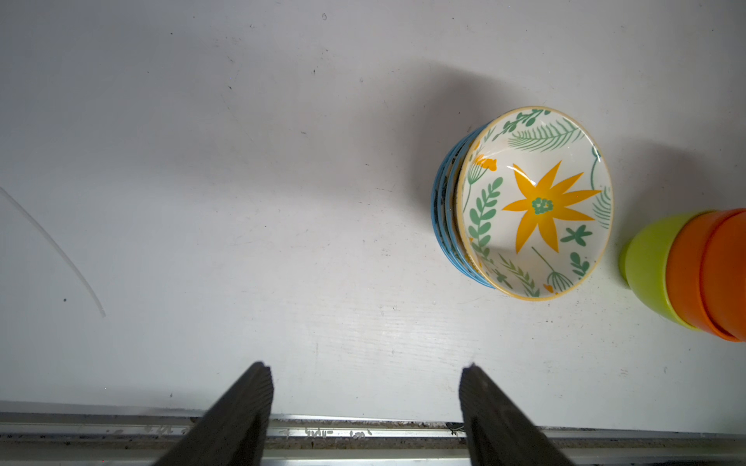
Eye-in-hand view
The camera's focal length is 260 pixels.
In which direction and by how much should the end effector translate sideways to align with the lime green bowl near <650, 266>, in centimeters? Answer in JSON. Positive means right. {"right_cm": 27.5}
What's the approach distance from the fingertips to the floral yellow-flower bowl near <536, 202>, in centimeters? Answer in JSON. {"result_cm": 14.3}
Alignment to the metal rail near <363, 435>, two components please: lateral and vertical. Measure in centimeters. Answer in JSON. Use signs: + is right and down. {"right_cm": -0.6, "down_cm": 20.5}
